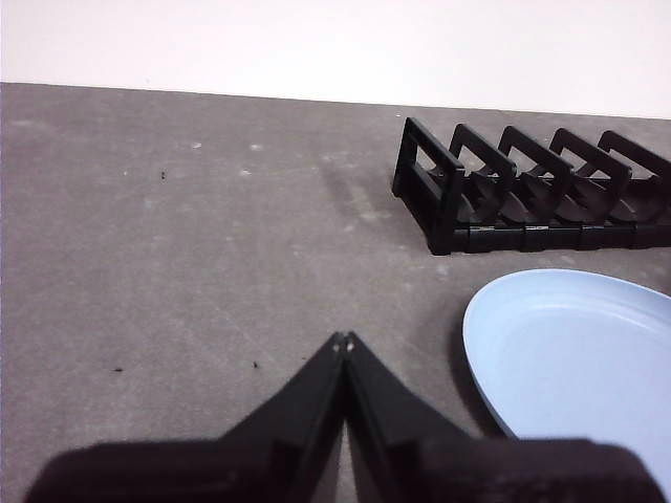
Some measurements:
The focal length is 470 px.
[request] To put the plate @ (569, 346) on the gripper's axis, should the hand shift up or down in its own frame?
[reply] down
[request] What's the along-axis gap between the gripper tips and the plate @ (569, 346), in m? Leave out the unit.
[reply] 0.151
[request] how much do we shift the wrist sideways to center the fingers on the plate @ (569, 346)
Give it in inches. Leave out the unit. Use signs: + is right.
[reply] +5.7
